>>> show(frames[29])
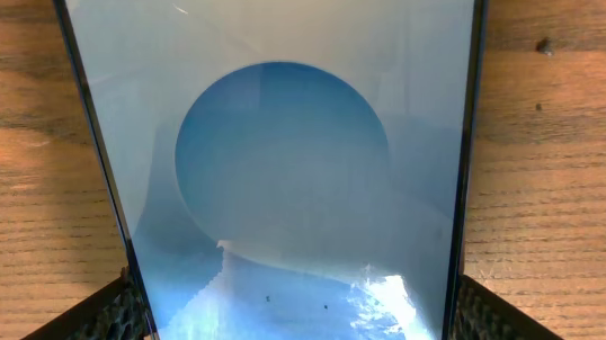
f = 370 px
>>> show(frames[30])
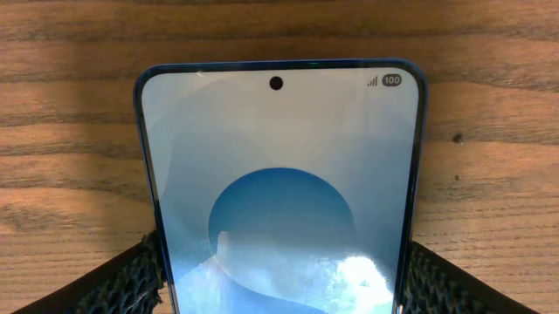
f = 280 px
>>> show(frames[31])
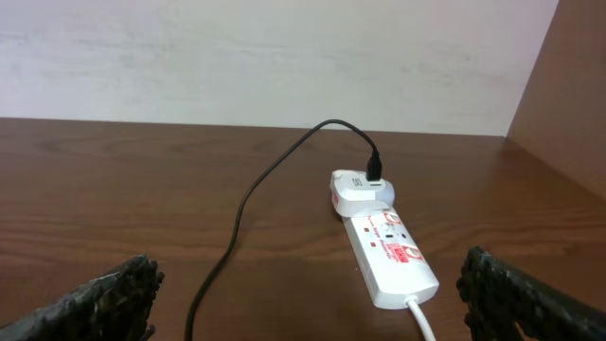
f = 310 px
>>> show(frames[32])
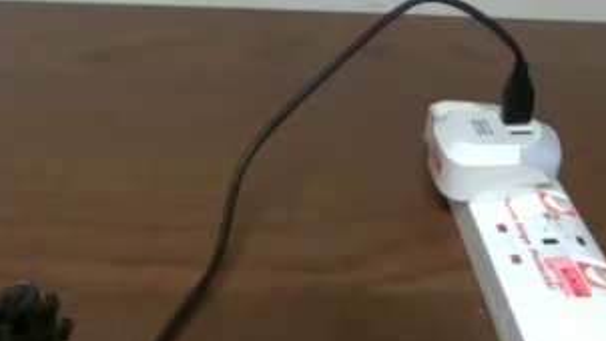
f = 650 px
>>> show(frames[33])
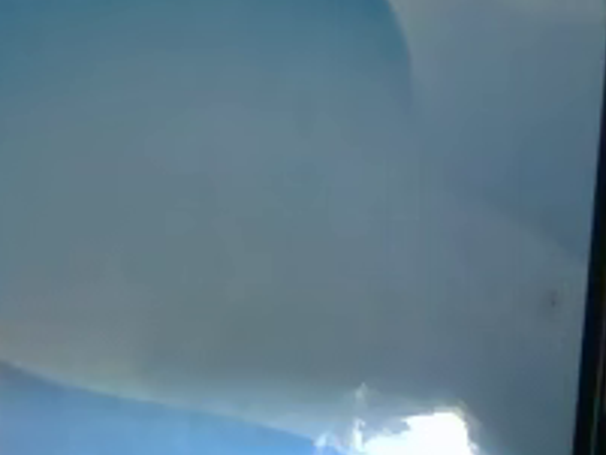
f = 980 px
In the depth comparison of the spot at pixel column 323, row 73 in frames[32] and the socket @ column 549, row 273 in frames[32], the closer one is the socket @ column 549, row 273 in frames[32].
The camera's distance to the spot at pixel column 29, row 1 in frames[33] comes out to 7 cm.
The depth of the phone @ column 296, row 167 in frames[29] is 8 cm.
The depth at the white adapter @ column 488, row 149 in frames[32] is 34 cm.
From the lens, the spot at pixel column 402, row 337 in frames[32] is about 31 cm away.
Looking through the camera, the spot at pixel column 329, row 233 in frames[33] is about 9 cm away.
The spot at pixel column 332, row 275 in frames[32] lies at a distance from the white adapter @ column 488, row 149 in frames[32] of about 11 cm.
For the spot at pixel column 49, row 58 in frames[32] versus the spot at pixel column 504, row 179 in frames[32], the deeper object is the spot at pixel column 49, row 58 in frames[32].
